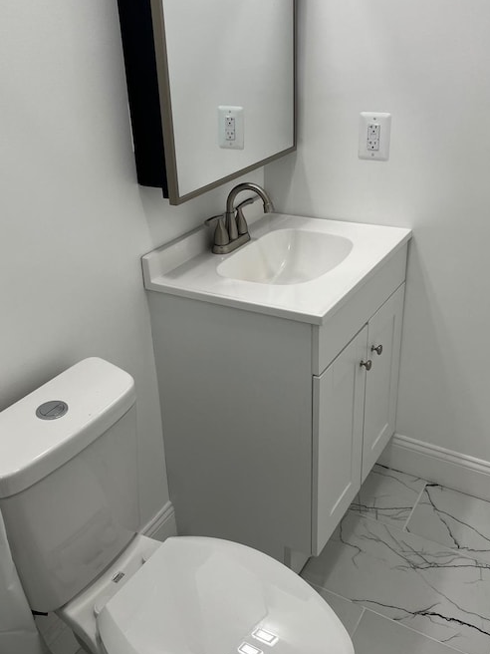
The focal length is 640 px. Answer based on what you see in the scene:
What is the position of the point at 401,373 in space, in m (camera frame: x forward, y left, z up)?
(2.01, -0.49, -0.14)

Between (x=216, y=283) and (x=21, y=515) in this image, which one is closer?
(x=21, y=515)

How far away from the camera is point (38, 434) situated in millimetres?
1124

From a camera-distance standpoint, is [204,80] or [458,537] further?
[458,537]

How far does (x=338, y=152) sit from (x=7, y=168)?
983 millimetres

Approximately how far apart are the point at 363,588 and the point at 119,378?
0.95 meters

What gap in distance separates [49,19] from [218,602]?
1.12 meters

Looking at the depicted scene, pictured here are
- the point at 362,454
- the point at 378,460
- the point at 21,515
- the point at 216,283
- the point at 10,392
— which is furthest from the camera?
the point at 378,460

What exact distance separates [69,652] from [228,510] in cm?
51

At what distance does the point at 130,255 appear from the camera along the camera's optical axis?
151 cm

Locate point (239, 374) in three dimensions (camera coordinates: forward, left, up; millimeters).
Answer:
(1537, 13, -112)

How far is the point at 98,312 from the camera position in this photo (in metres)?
1.45

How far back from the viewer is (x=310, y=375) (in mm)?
1428

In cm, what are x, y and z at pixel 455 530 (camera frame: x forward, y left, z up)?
(192, -62, -60)

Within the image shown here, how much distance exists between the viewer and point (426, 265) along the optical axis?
72.0 inches

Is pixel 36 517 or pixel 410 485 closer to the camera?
pixel 36 517

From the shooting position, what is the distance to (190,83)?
1409 millimetres

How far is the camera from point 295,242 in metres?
1.87

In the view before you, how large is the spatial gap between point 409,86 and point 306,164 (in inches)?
14.6

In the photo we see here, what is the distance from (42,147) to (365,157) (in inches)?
36.5

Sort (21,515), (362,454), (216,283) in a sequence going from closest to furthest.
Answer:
1. (21,515)
2. (216,283)
3. (362,454)

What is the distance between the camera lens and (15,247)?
1.22 m

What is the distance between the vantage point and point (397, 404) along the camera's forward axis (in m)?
2.06
